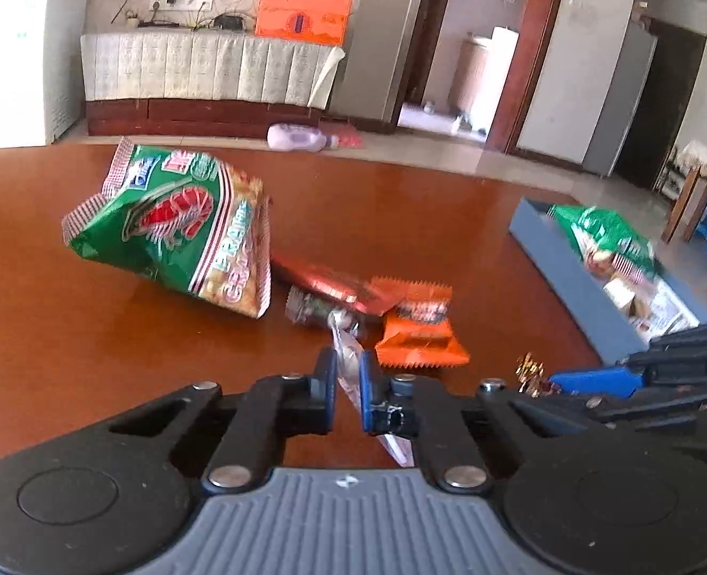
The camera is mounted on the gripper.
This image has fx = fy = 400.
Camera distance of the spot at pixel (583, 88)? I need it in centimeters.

243.9 centimeters

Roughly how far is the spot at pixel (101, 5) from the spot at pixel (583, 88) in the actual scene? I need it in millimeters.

3317 millimeters

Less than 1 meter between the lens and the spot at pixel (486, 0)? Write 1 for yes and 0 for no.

0

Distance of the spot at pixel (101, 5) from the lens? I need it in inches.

53.4 inches

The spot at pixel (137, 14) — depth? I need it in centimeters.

147.3 centimeters

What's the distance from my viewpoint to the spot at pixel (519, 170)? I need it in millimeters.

2392 millimeters

